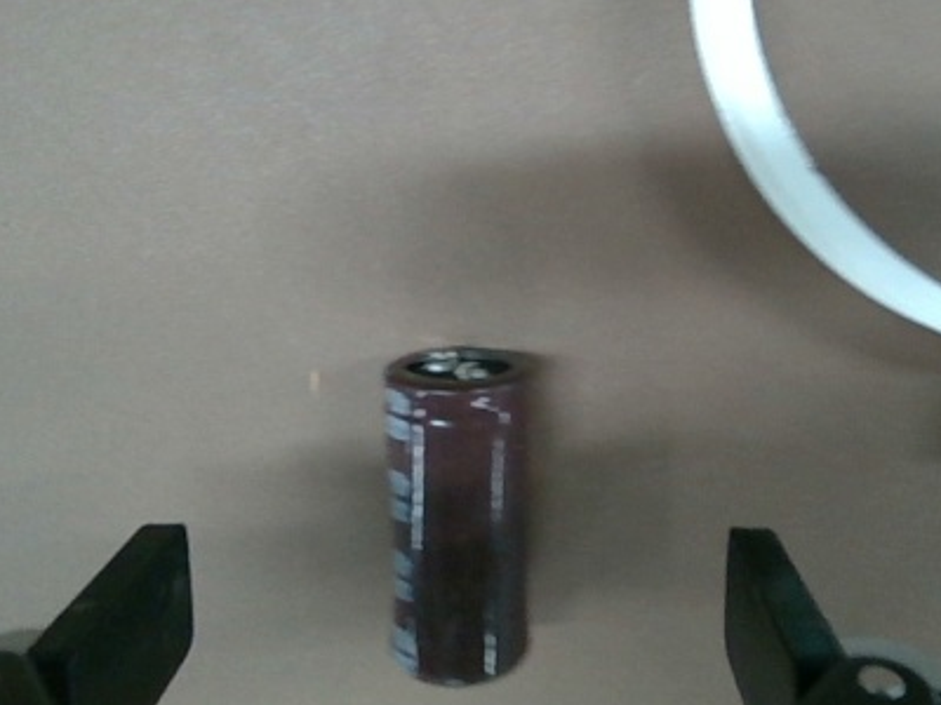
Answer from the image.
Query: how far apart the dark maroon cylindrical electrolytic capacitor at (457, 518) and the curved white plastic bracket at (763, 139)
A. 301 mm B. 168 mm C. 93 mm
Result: C
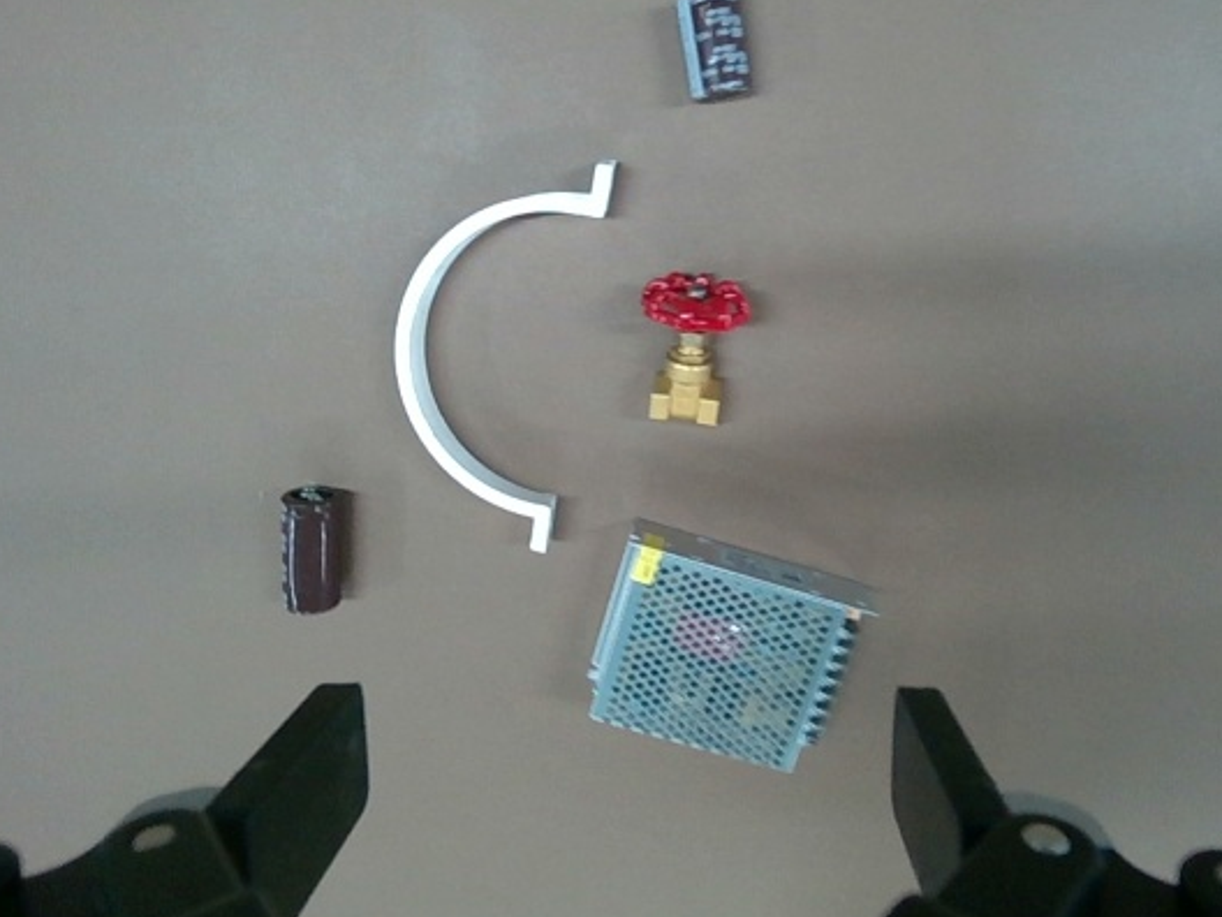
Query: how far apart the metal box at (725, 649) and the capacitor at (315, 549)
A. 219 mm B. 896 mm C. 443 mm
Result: A
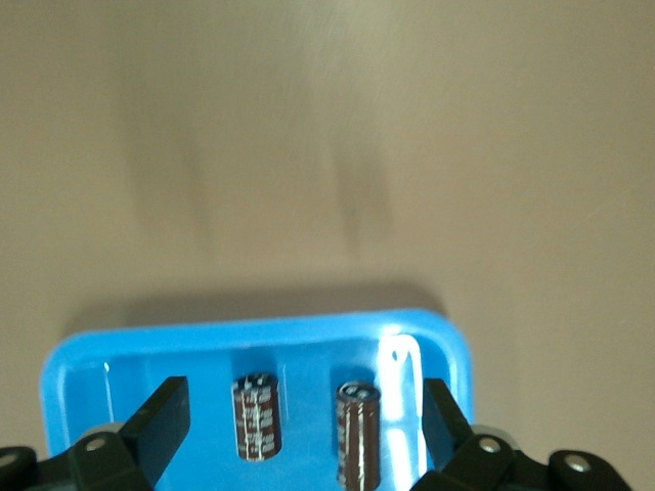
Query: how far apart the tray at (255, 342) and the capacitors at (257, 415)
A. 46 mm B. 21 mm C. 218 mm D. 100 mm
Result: A
